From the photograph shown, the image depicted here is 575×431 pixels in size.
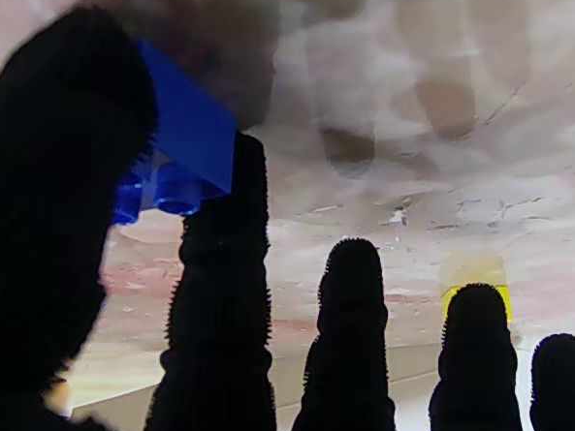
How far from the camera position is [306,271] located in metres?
0.258

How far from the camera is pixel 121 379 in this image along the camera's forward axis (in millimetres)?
701

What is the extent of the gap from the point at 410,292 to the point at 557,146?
0.178 metres

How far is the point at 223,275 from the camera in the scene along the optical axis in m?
0.129

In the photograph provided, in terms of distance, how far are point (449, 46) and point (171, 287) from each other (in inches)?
8.61

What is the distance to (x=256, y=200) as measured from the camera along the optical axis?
0.432 ft

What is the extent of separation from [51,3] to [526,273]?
0.253m

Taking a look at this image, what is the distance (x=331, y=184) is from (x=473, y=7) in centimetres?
7.8

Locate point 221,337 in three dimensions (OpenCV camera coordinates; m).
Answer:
(-0.015, 0.028, 0.124)

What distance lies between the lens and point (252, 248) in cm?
13.2

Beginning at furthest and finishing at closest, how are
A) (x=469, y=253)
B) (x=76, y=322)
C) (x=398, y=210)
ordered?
(x=469, y=253), (x=398, y=210), (x=76, y=322)

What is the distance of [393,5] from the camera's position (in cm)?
9.0

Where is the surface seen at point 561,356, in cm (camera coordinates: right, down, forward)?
(7.5, 3.8, 14.2)

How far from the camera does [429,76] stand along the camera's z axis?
0.357 feet

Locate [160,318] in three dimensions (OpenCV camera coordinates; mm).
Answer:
(-85, 69, 368)

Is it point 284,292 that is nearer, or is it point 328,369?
point 328,369

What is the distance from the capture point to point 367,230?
7.96 inches

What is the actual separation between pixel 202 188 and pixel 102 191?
51mm

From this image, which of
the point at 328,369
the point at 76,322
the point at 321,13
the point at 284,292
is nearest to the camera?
the point at 76,322

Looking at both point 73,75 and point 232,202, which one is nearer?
point 73,75

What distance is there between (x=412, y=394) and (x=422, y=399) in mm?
10

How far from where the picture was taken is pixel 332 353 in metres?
0.141
